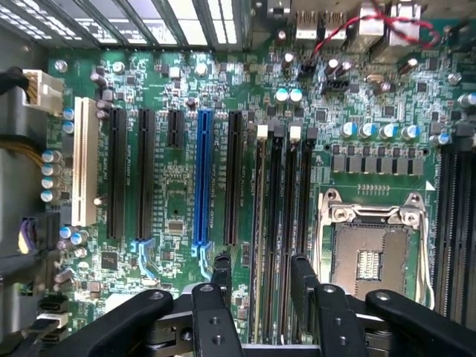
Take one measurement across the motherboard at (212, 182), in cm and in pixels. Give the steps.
Real size ≈ 26.7 cm
Edge pixels: (50, 174), (437, 194)
Size in pixels = √((437 - 50)² + (194 - 174)²) = 388 px
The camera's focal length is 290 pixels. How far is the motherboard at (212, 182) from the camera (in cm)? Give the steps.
Depth = focal length × real size / size in pixels = 290 × 26.7 / 388 = 20.0 cm
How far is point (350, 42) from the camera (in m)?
0.184
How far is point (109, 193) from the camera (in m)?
0.198
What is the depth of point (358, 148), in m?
0.198
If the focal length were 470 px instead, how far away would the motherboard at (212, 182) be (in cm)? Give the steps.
Depth = focal length × real size / size in pixels = 470 × 26.7 / 388 = 32.3 cm
